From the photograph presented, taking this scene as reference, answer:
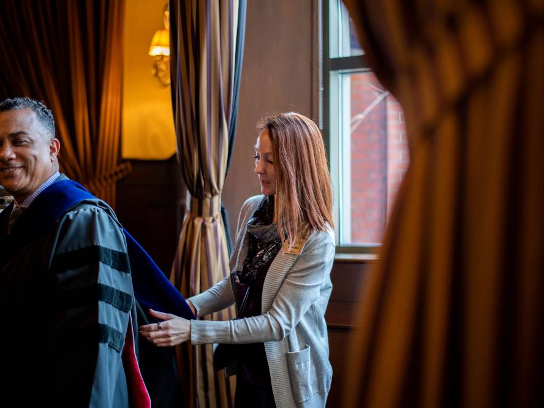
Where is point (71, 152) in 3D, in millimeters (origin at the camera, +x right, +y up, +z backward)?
(-1494, 382, -4103)

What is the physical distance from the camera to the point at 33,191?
69.0 inches

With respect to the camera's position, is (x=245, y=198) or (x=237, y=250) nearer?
(x=237, y=250)

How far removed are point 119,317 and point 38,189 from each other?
52 cm

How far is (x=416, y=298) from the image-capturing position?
701 millimetres

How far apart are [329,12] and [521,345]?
3063 mm

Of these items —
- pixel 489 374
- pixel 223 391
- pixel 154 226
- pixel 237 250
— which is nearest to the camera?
pixel 489 374

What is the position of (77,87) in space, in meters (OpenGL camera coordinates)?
(-1.46, 0.88, -4.12)

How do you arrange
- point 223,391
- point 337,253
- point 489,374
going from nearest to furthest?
point 489,374 < point 223,391 < point 337,253

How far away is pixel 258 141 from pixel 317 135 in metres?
0.21

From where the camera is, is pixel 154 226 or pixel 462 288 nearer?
pixel 462 288

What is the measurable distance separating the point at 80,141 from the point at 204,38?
1.69 metres

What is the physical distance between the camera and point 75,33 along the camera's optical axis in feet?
13.5

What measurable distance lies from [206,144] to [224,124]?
0.15 m

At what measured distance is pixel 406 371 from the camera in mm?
696

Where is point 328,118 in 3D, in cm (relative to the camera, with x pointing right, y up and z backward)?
(36, 54, -343)

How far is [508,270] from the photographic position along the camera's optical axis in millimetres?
673

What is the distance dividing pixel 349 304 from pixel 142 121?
2067 mm

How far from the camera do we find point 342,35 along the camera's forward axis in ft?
11.5

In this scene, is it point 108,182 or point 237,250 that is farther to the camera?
point 108,182

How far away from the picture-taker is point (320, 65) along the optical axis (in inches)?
131

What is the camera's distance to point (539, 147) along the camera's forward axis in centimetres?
66

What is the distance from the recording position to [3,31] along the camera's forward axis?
4.14m
